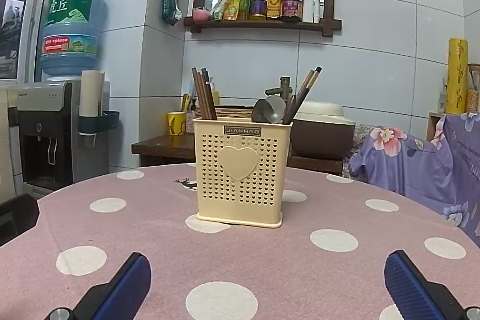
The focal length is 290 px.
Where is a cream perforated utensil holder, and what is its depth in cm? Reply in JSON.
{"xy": [242, 158], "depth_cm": 41.7}
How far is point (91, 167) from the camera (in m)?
1.040
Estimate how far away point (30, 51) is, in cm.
89.9
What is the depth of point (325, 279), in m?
0.311
